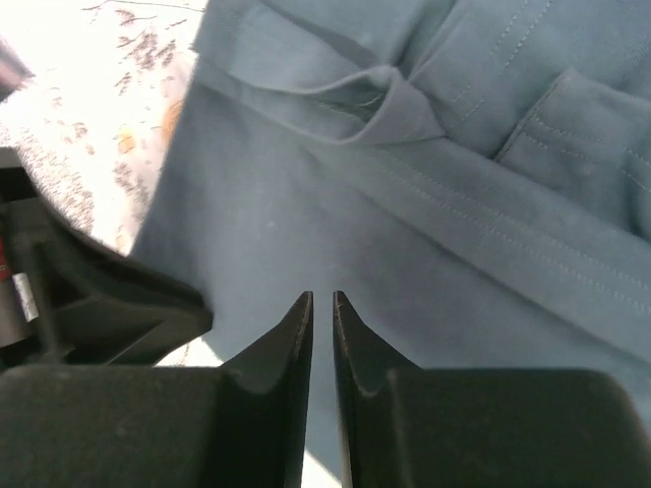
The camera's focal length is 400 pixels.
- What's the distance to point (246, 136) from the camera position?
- ~0.195 m.
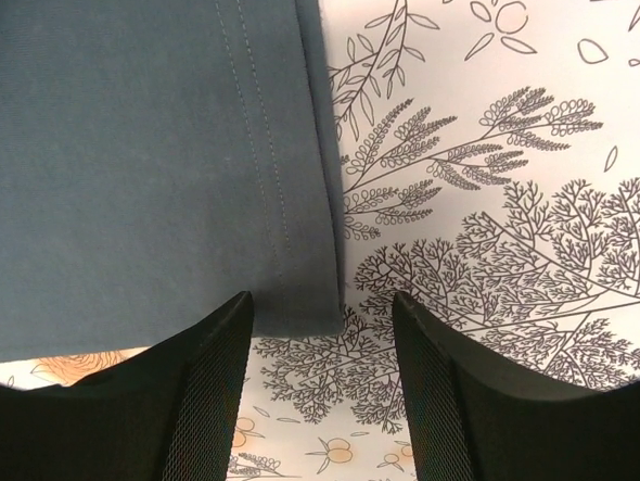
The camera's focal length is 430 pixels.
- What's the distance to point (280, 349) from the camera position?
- ~0.165 m.
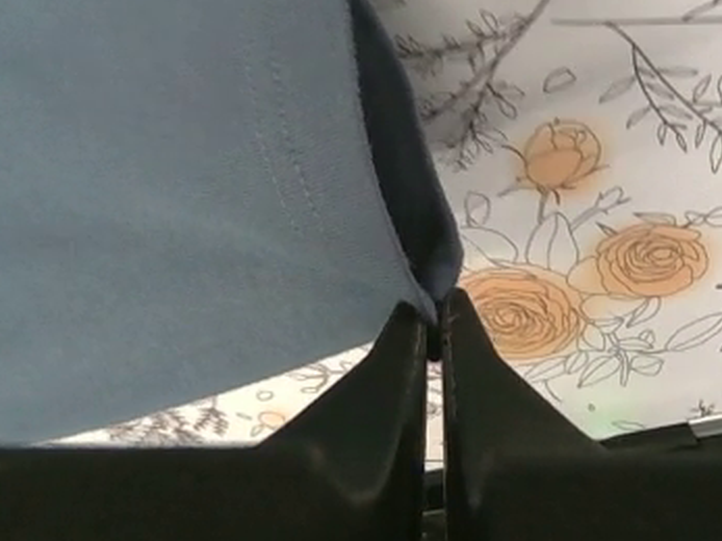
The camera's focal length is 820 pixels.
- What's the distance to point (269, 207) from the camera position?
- ~0.188 m.
